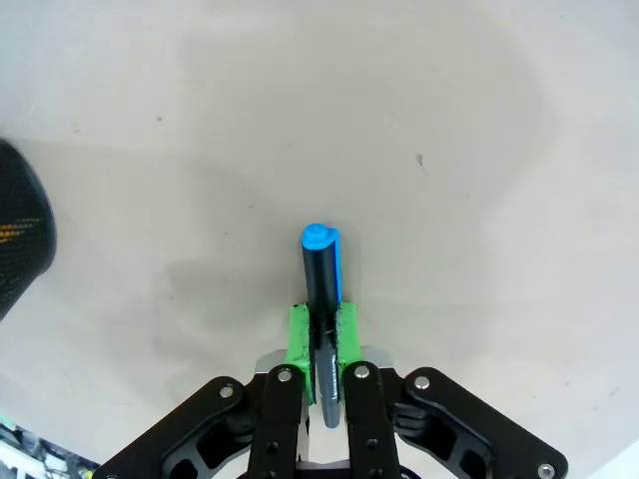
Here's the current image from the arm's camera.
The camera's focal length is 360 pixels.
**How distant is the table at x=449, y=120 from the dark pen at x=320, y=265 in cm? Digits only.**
6.5

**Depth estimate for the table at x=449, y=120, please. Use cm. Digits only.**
10.7

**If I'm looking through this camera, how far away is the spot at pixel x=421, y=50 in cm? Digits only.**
9.5

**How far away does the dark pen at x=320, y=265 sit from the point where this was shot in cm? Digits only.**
12.5

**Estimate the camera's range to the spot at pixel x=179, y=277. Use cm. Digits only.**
14.4

